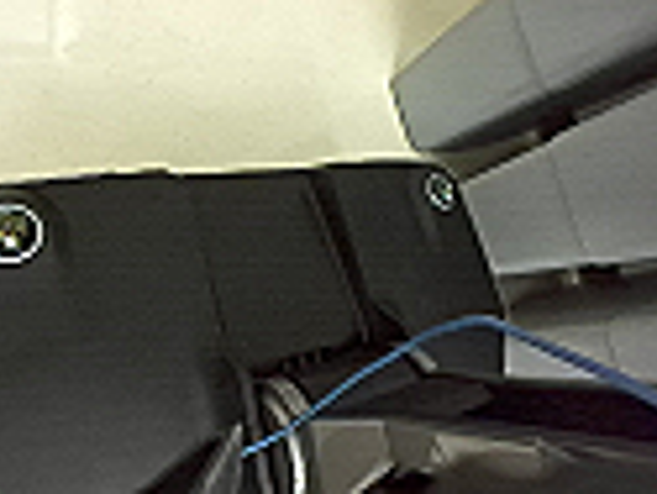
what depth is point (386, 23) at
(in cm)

114.1 cm

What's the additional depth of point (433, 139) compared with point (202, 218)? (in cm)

48.9 cm

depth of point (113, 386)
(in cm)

42.5 cm

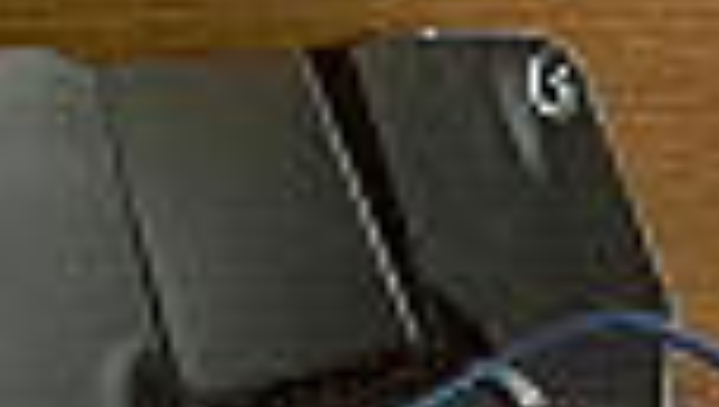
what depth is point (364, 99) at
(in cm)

61.7 cm

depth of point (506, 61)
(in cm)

69.9 cm

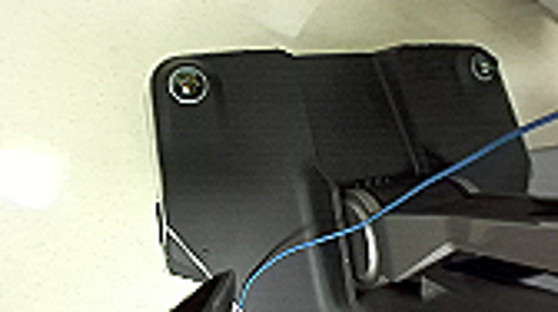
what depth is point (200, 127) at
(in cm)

42.3 cm

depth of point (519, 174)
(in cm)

54.6 cm

